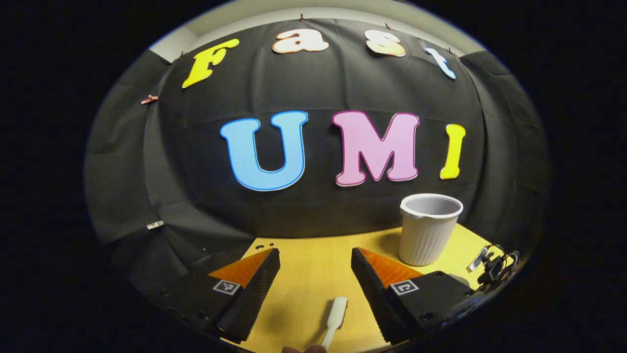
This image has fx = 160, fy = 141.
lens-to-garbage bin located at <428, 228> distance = 35 cm
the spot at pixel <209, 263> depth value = 61 cm
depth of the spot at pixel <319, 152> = 50 cm
